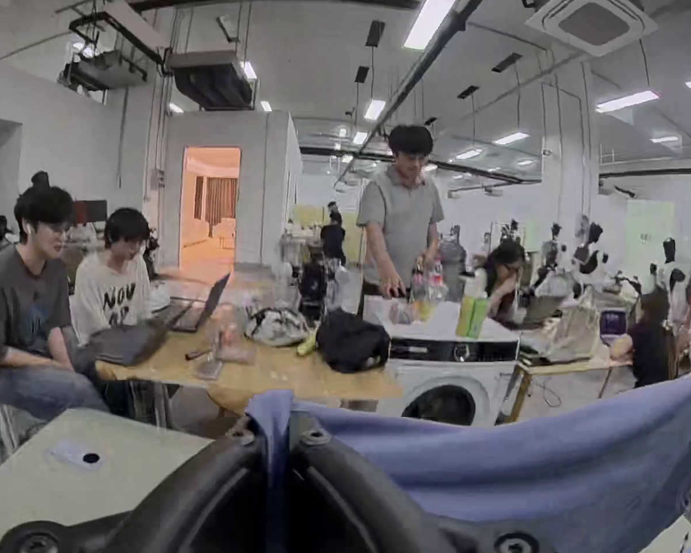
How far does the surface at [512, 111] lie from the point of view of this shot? 250.7 in.
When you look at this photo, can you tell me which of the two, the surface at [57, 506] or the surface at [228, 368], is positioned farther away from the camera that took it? The surface at [228, 368].
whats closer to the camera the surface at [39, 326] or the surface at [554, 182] The surface at [39, 326].
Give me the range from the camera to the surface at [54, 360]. 35.0 in.
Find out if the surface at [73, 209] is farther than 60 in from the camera No.
